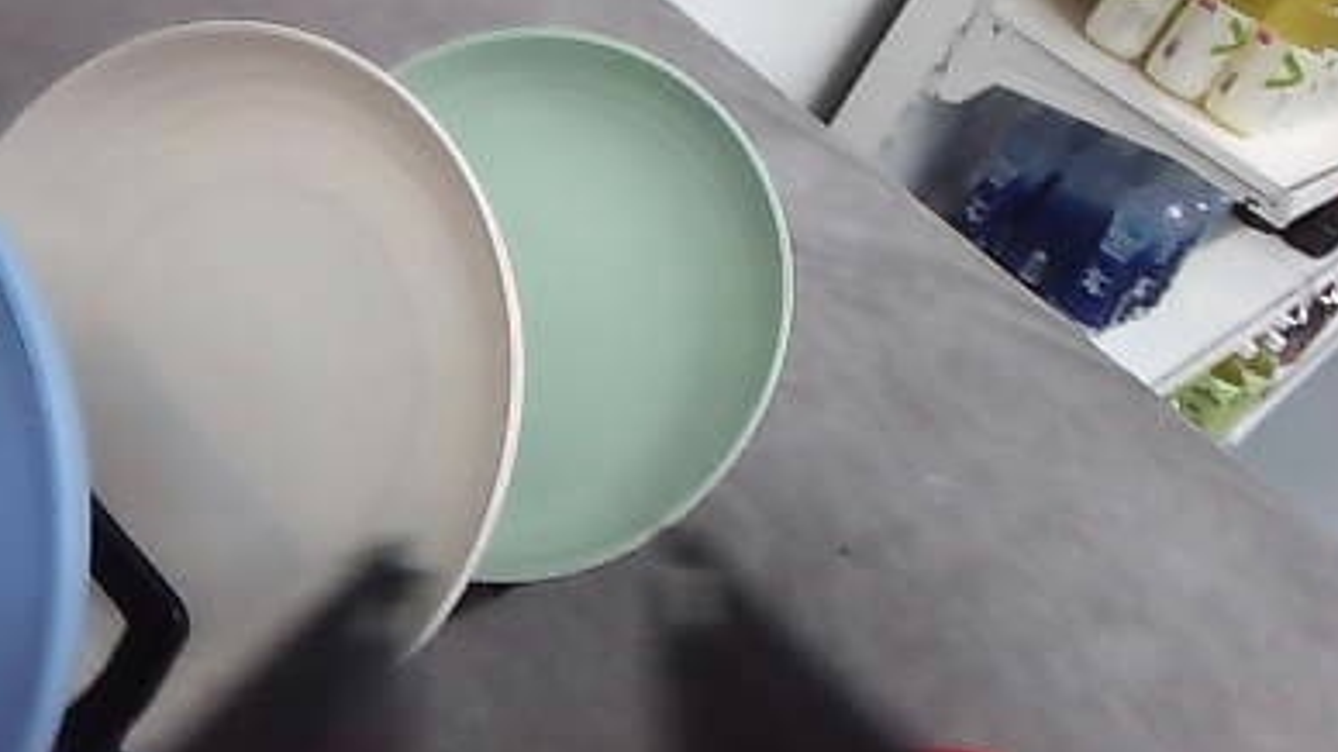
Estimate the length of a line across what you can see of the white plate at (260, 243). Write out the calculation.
Actual span ≈ 16.3 cm
Edges: (187, 27), (339, 579)
Apparent span = √((339 − 187)² + (579 − 27)²) = 573 px
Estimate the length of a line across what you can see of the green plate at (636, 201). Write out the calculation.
Actual span ≈ 18.6 cm
Edges: (574, 37), (653, 531)
Apparent span = √((653 − 574)² + (531 − 37)²) = 500 px
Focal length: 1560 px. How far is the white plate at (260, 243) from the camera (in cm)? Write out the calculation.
Distance = focal length × actual span / apparent span = 1560 × 16.3 / 573 = 44.4 cm
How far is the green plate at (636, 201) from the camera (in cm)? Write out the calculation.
Distance = focal length × actual span / apparent span = 1560 × 18.6 / 500 = 58.0 cm
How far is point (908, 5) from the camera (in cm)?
173.3
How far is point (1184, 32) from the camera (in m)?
1.62
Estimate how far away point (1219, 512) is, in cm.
88.2
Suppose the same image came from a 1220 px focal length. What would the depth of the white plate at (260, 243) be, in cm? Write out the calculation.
Distance = focal length × actual span / apparent span = 1220 × 16.3 / 573 = 34.7 cm
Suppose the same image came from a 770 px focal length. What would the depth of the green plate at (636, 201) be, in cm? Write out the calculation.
Distance = focal length × actual span / apparent span = 770 × 18.6 / 500 = 28.6 cm
